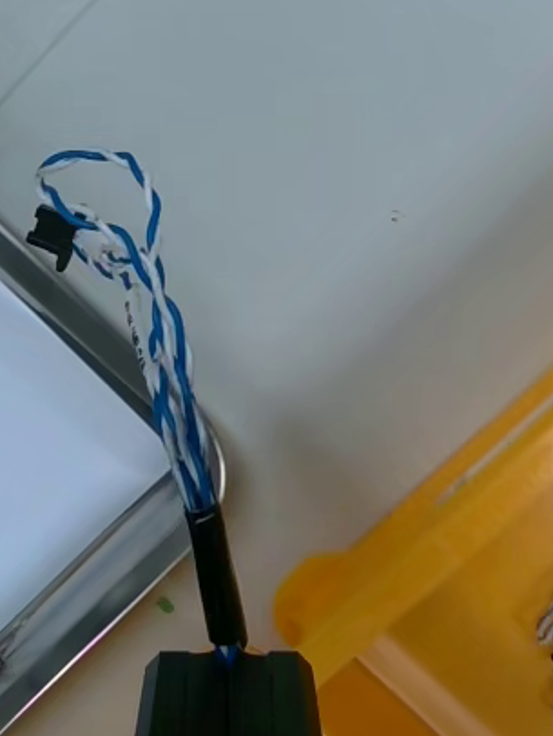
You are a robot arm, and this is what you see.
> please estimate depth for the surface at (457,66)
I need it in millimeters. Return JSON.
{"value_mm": 271}
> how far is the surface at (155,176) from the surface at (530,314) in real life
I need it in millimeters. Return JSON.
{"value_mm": 160}
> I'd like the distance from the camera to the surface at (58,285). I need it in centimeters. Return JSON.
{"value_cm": 27.8}
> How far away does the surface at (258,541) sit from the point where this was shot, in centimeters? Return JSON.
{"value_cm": 30.9}
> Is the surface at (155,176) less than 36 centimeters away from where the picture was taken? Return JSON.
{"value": true}
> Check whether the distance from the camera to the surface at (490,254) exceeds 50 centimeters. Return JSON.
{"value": false}
